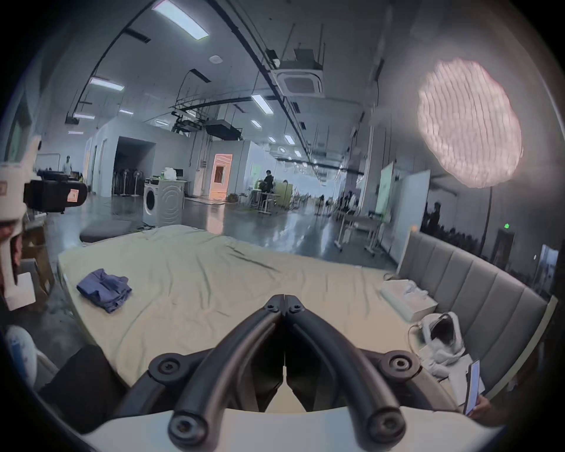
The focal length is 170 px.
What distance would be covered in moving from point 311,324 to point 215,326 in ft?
1.642

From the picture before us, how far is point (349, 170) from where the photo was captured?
21.424ft

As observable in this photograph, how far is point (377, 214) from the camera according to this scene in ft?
11.365

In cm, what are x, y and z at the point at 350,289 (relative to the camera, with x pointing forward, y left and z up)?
(81.0, -36.1, -33.7)

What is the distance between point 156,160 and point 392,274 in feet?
26.117

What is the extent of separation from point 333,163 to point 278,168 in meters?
2.479

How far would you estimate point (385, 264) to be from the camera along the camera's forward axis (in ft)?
8.835

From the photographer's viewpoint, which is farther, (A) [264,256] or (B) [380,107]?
(B) [380,107]

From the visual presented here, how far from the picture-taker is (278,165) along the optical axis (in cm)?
715.5

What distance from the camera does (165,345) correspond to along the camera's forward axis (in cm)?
30.3

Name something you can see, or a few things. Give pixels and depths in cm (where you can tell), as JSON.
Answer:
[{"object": "grey padded headboard", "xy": [477, 293]}, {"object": "pale green bed sheet", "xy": [214, 276], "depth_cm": 72.3}, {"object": "white box", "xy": [406, 300], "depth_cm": 60.3}, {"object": "white headset", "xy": [443, 332]}, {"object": "crumpled blue shirt", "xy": [103, 288]}]

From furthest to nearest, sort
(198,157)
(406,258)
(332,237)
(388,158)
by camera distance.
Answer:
(198,157), (388,158), (332,237), (406,258)

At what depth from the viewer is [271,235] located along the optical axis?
3.554m

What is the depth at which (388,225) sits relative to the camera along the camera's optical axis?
3711 millimetres

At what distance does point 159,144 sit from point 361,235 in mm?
8555

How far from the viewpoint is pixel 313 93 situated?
9.755ft

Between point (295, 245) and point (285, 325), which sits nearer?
point (285, 325)

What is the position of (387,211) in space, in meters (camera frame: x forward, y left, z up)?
(3.462, -2.488, 0.351)
